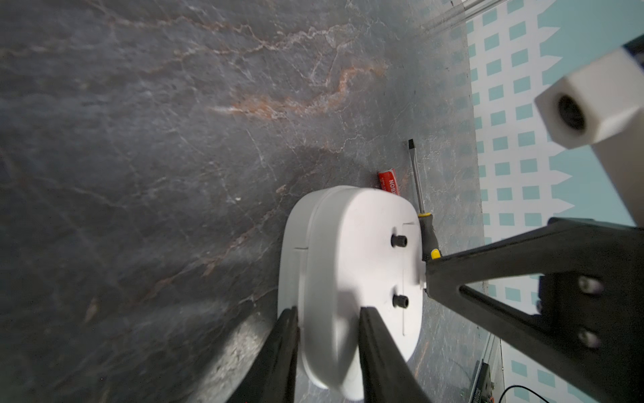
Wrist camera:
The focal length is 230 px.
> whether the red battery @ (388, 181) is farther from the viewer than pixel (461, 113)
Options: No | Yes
No
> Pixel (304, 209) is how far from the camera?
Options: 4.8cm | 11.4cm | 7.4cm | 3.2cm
11.4cm
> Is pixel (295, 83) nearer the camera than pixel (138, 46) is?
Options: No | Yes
No
